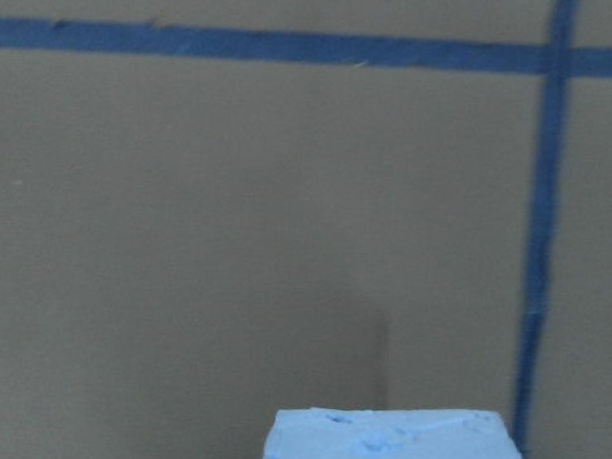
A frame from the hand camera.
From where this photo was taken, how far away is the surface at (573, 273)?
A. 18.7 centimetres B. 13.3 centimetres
A
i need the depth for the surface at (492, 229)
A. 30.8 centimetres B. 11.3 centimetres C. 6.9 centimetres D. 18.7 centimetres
D
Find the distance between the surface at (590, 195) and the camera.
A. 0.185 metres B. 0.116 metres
A
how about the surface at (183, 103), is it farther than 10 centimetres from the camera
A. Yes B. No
A
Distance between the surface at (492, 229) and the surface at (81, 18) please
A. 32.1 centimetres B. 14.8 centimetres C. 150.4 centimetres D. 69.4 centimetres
B
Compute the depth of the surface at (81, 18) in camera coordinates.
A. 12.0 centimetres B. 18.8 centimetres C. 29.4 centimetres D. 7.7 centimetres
B
